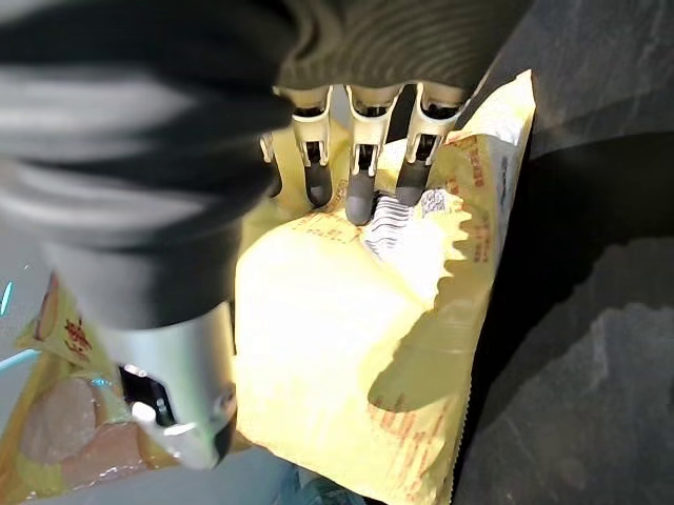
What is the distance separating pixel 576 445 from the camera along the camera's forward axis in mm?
122

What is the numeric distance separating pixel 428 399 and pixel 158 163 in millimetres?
135

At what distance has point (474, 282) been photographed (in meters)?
0.14

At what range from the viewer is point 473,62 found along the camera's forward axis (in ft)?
0.25

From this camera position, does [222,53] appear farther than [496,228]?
No

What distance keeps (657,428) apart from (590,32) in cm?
15.3

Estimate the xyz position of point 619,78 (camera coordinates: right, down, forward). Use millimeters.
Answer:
(111, -71, 123)

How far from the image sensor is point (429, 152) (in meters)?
0.13

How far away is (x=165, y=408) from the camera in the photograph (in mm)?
76

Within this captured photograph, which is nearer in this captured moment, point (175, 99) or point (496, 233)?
point (175, 99)

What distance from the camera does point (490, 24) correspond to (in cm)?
6.5

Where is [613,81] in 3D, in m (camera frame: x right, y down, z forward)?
(0.111, -0.071, 0.125)

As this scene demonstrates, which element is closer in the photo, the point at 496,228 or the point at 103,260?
the point at 103,260

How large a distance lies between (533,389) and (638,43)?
0.14 meters

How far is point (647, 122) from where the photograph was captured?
0.11m

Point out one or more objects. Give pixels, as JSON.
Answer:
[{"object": "bag", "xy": [348, 347]}]

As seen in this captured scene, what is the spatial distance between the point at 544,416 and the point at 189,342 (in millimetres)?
143

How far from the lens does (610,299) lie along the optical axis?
116 mm
